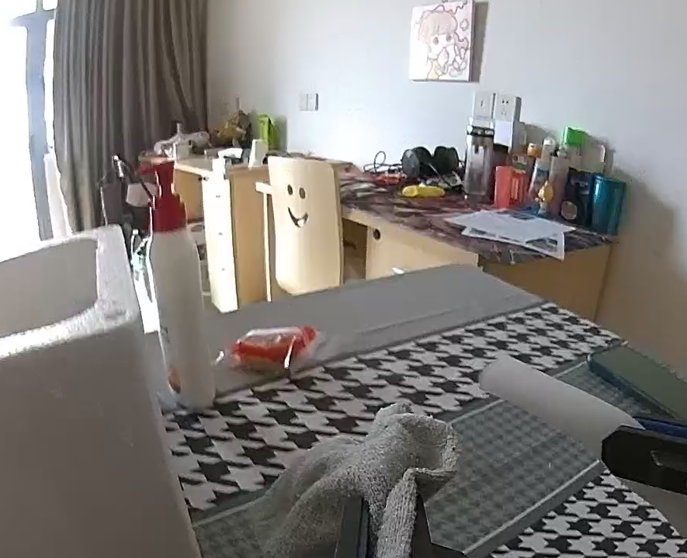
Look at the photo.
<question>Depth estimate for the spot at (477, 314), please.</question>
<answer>around 57.2 cm</answer>
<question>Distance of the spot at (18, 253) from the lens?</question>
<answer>around 26.7 cm</answer>
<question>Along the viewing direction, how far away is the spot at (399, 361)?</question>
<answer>around 45.9 cm</answer>
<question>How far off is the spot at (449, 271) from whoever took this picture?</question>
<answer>around 72.0 cm</answer>
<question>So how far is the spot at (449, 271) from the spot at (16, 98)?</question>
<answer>around 371.6 cm</answer>
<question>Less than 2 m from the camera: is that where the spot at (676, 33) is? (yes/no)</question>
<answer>yes</answer>
